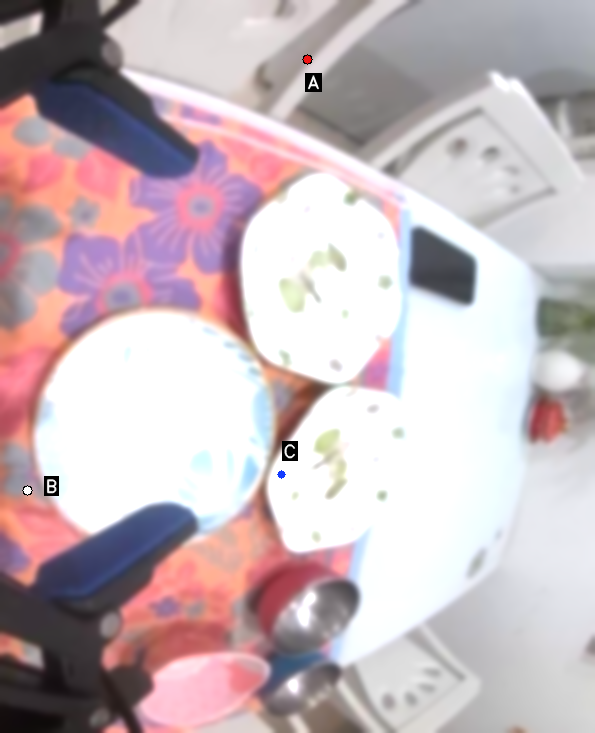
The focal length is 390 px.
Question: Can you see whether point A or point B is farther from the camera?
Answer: Farther: point A

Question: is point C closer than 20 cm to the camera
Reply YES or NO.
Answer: NO

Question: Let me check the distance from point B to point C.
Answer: Roughly 23.4 cm in a straight line.

